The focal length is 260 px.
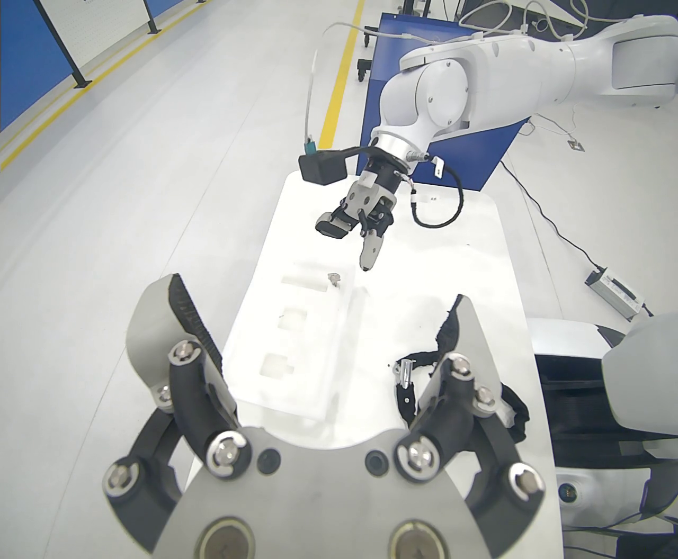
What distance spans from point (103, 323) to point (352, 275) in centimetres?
121.1

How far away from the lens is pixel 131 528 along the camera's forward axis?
5.1 cm

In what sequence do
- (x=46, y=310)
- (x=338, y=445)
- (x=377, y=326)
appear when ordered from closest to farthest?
(x=338, y=445)
(x=377, y=326)
(x=46, y=310)

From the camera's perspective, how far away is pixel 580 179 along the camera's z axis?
1716 mm

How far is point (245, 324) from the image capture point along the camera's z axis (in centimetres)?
47.0

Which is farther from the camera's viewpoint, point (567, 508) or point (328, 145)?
point (328, 145)

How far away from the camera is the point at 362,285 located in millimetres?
560

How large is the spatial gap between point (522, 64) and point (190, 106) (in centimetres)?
248.8

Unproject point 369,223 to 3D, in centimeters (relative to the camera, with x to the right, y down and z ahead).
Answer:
(6.2, -8.5, 35.1)

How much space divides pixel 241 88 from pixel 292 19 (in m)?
1.944

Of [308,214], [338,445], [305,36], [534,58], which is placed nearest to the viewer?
[534,58]

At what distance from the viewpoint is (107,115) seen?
1.966 metres

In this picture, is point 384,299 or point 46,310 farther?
point 46,310

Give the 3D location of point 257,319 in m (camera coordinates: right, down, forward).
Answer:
(-0.127, 0.067, 0.479)

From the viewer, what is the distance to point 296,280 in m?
0.527

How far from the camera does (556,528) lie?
13.46 inches

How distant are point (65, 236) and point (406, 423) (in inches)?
76.03

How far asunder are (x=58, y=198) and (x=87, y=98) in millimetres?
1422

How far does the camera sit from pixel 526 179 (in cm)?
169.3

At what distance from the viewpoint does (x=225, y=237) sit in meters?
1.357

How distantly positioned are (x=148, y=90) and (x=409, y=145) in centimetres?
297.0

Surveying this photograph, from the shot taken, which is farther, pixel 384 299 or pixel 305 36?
pixel 305 36

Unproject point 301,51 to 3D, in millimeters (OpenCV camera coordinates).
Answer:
(-240, -2453, 2543)
